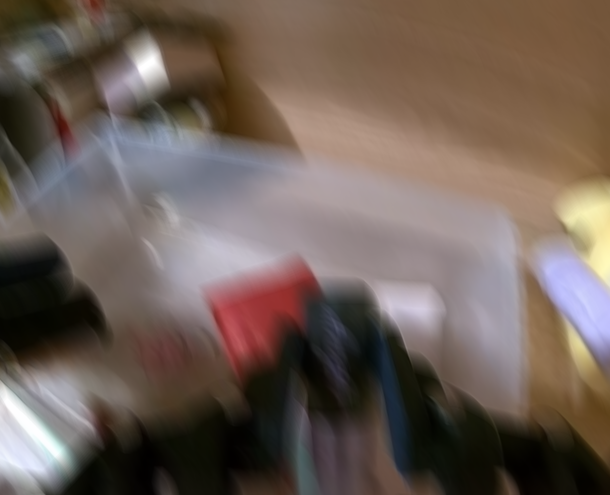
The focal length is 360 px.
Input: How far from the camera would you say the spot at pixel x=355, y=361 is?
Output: The camera is 10.8 cm from the spot at pixel x=355, y=361.
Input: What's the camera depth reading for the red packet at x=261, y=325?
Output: It's 16.8 cm away.
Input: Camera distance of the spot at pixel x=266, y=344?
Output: Roughly 16.3 cm.
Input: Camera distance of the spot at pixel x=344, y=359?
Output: Looks like 10.8 cm.
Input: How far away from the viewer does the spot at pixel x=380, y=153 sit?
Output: Its depth is about 26.8 cm.
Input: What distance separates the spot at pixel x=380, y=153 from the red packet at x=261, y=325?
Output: The distance is about 16.8 cm.
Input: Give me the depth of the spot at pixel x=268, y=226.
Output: 21.5 cm or so.
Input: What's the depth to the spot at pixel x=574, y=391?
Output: The spot at pixel x=574, y=391 sits about 15.9 cm away.
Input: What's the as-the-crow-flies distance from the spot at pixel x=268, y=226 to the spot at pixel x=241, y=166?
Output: Looks like 4.2 cm.
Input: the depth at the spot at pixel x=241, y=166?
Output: Approximately 18.8 cm.
